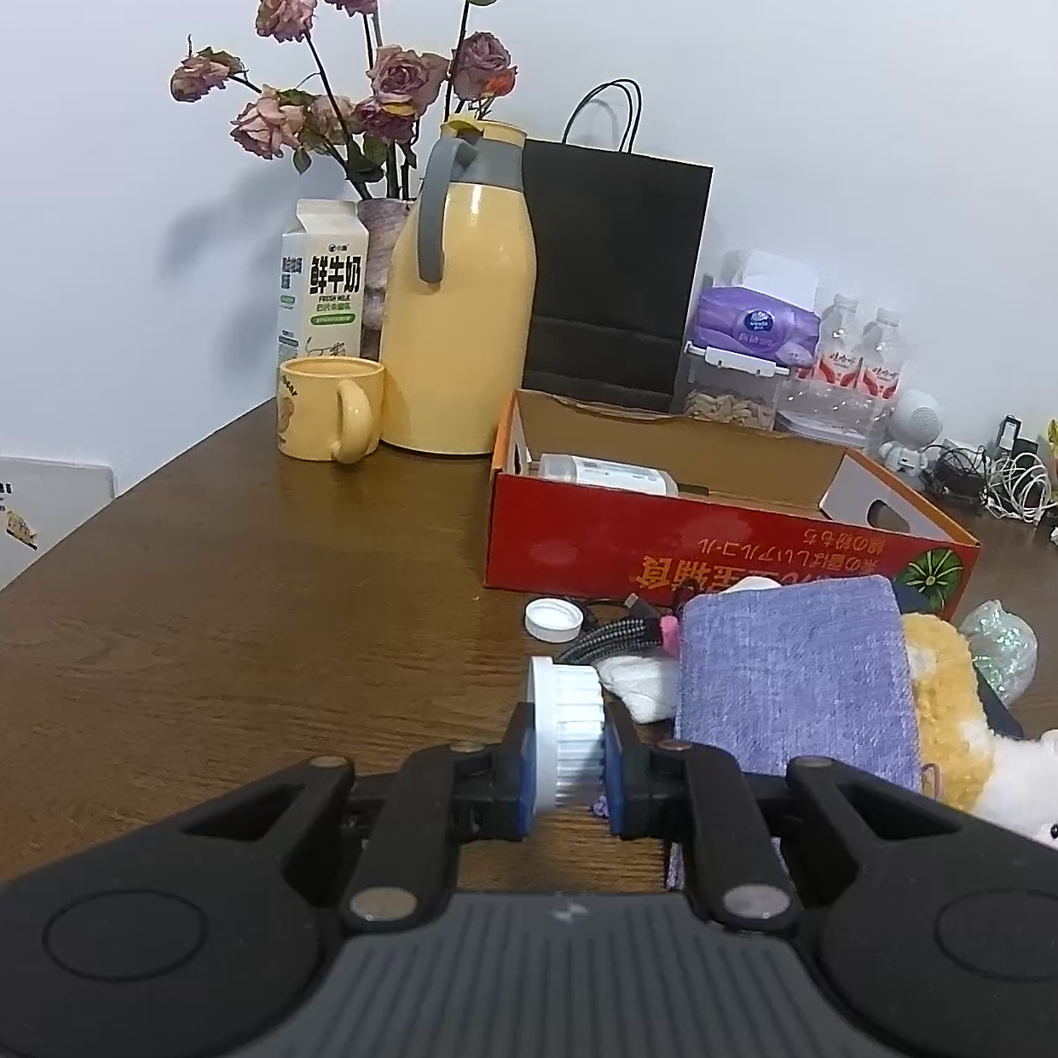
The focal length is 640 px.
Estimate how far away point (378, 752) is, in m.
0.24
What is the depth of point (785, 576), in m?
0.37
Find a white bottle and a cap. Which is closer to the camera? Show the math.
White bottle: pixel (839, 339), depth: about 74.9 cm
Cap: pixel (555, 621), depth: about 32.8 cm
Comparison: 32.8 < 74.9
Closer: cap
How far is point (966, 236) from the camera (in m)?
0.69
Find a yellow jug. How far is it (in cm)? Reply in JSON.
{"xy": [459, 281], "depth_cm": 50.0}
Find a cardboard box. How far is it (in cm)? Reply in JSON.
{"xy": [754, 517], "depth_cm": 34.9}
